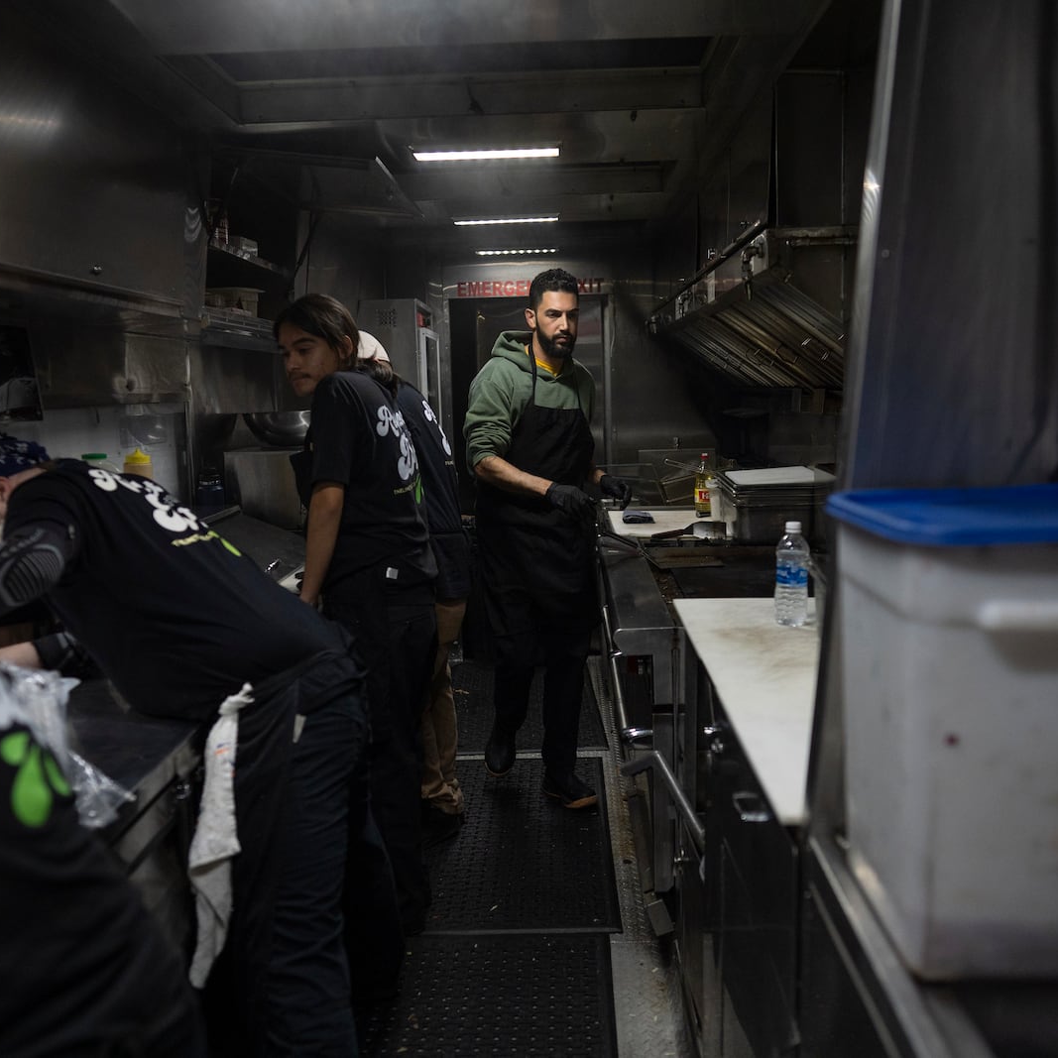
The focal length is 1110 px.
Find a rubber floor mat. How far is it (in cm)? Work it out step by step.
Location: (524, 859)
Endpoints: (431, 873), (609, 846)
Size in the image = √((609 − 431)² + (873 − 846)²) = 180 px
True size ≈ 42.2 cm
Distance = focal length × true size ÷ size in the image = 1110 × 42.2 ÷ 180 = 260.2 cm
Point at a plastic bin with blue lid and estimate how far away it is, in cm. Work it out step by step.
Location: (1028, 717)
Endpoints: (1013, 975), (1037, 489)
Size in the image = √((1037 − 1013)² + (975 − 489)²) = 487 px
True size ≈ 40.6 cm
Distance = focal length × true size ÷ size in the image = 1110 × 40.6 ÷ 487 = 92.5 cm
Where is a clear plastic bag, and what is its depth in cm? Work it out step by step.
Location: (57, 740)
Endpoints: (16, 665), (109, 822)
Size in the image = √((109 − 16)² + (822 − 665)²) = 182 px
True size ≈ 23.7 cm
Distance = focal length × true size ÷ size in the image = 1110 × 23.7 ÷ 182 = 144.5 cm
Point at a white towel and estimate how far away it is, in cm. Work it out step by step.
Location: (215, 840)
Endpoints: (199, 986), (231, 697)
Size in the image = √((231 − 199)² + (986 − 697)²) = 291 px
True size ≈ 42.7 cm
Distance = focal length × true size ÷ size in the image = 1110 × 42.7 ÷ 291 = 162.9 cm
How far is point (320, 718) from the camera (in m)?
1.731
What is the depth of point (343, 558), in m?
2.351
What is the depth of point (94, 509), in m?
1.565
